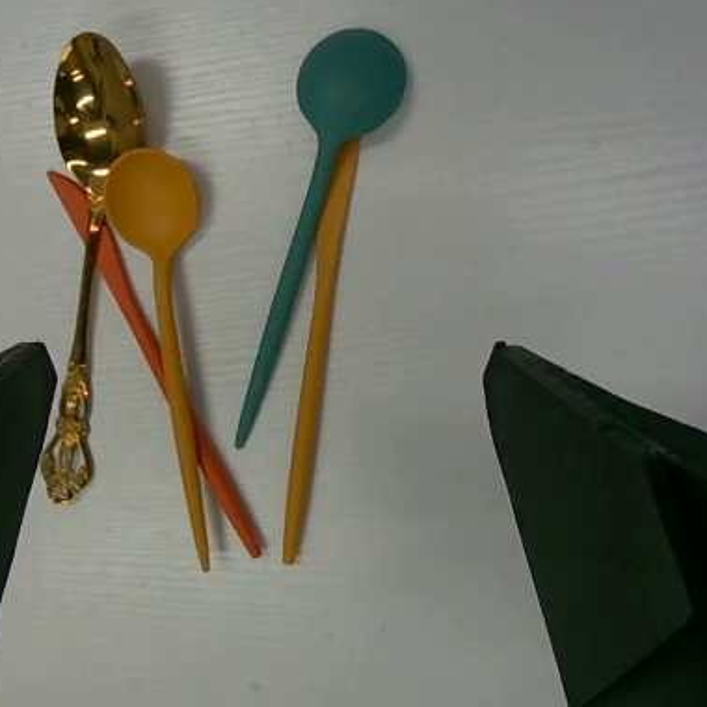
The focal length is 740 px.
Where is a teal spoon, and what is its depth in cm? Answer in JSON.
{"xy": [350, 88], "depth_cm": 27.7}
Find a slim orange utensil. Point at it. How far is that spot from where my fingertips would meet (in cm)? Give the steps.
Where the fingertips would meet: pixel (263, 360), depth ≈ 14.9 cm
Slim orange utensil: pixel (330, 240), depth ≈ 28.9 cm
Ahead = object depth − fingertip depth = 28.9 − 14.9 = 14.0 cm
Right of the fingertips ≈ 2.6 cm
Down from the fingertips ≈ -2.7 cm
Straight-line distance = √(ahead² + right² + down²) = √(14.0² + 2.6² + (-2.7)²) = 14.5 cm
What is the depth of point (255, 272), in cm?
30.1
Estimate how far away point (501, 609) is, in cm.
28.1
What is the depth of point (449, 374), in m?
0.28
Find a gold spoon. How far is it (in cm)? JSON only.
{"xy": [97, 101], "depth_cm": 28.9}
